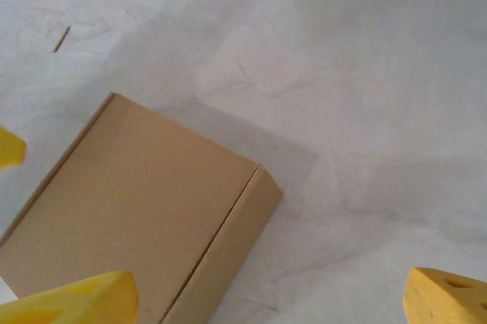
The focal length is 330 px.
Query: Is the box @ x=134, y=229 leftward or rightward of the gripper?
[A] right
[B] left
Result: B
Query: The box @ x=134, y=229: still ahead of the fingertips after they advance 4.9 cm in the direction they face?
[A] Yes
[B] No
Result: A
